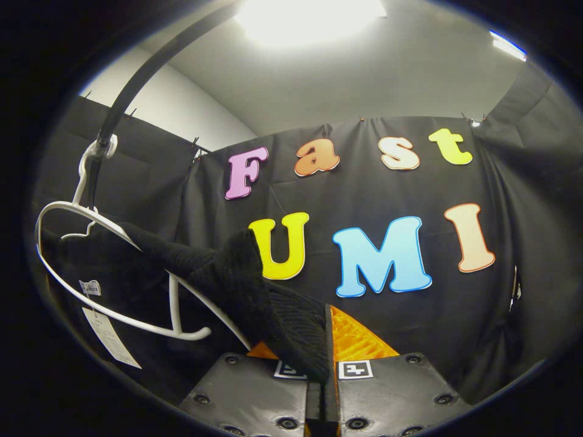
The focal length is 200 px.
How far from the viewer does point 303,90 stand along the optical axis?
1904 mm

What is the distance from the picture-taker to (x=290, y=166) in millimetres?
943

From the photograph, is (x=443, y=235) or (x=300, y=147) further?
(x=300, y=147)

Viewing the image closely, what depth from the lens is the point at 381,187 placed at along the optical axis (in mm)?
703

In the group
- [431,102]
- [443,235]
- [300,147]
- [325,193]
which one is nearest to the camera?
[443,235]

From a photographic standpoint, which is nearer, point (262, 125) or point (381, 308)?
point (381, 308)

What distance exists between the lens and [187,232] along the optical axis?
0.951m

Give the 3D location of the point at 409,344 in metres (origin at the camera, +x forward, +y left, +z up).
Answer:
(0.433, -0.374, -0.490)

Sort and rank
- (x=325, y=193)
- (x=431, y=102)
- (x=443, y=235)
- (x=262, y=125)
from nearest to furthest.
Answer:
(x=443, y=235)
(x=325, y=193)
(x=431, y=102)
(x=262, y=125)

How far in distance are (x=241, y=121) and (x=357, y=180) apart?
254.2 centimetres

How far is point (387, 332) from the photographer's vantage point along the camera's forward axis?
0.486m

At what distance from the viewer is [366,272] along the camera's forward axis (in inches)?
23.72

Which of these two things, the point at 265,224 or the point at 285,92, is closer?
the point at 265,224

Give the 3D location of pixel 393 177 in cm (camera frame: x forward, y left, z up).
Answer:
(69.8, -40.7, 19.4)

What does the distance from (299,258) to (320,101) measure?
2.345 m

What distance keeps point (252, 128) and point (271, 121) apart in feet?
1.159

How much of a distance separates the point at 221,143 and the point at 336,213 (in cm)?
220.6

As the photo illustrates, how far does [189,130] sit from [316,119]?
170.8cm

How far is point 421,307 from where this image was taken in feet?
1.557

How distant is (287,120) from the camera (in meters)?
2.502

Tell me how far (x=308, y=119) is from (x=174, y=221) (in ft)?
7.687

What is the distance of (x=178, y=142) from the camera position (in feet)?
3.759

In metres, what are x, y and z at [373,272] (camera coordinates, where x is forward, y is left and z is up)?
(0.591, -0.273, -0.210)
